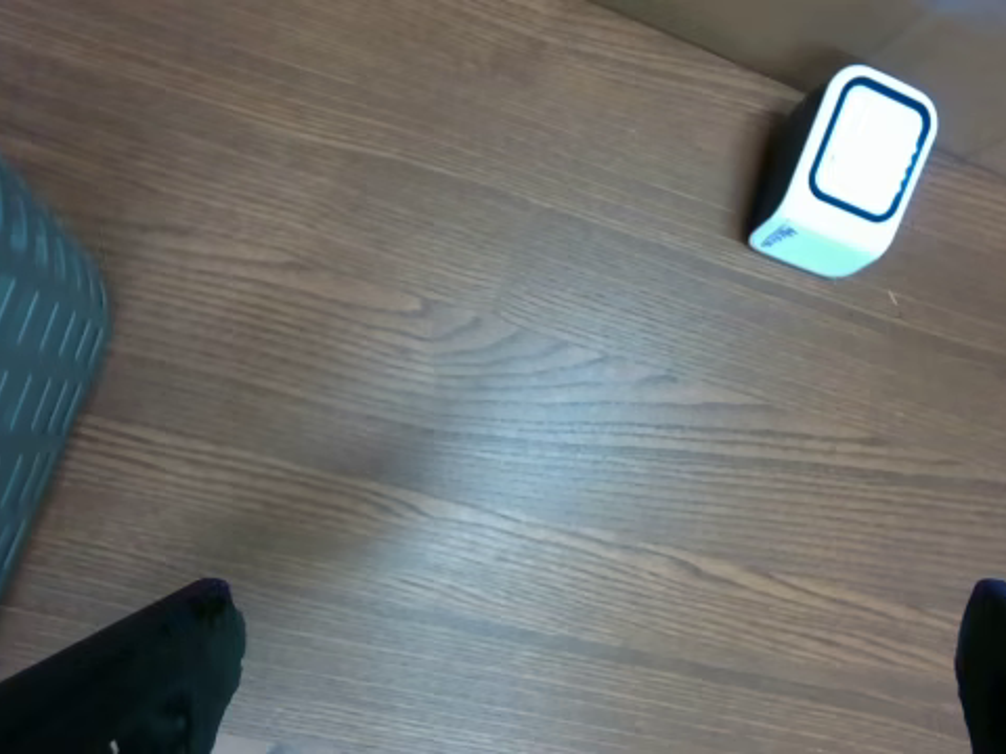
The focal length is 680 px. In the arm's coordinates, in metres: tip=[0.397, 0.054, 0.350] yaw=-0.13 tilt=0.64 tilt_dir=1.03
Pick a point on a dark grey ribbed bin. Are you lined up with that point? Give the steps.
Dark grey ribbed bin: at (3, 296)
Going straight down, the gripper lands at: (411, 495)
Offset right in the image ≈ -0.160 m
Offset up in the image ≈ 0.081 m
Image right, in the arm's axes = (cos(yaw), sin(yaw)) = (cos(-0.13), sin(-0.13)) = (0.992, -0.130)
Image up, in the arm's axes = (-sin(yaw), cos(yaw)) = (0.130, 0.992)
Move = offset right × image right + offset up × image up = -0.160 × (0.992, -0.130) + 0.081 × (0.130, 0.992) = (-0.148, 0.101) m
New position = tip + move = (0.397, 0.054) + (-0.148, 0.101) = (0.249, 0.155) m
Length of the move = √((-0.148)² + 0.101²) = 0.179 m
Lined up (within 0.02 m)? 0.179 ≥ 0.02, so no
